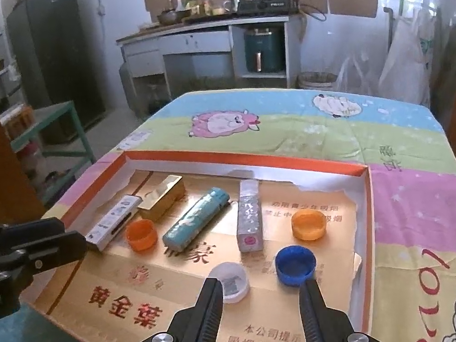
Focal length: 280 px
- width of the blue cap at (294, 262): 3.1 cm
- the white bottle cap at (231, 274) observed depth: 20.3 cm
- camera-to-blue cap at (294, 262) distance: 21.0 cm
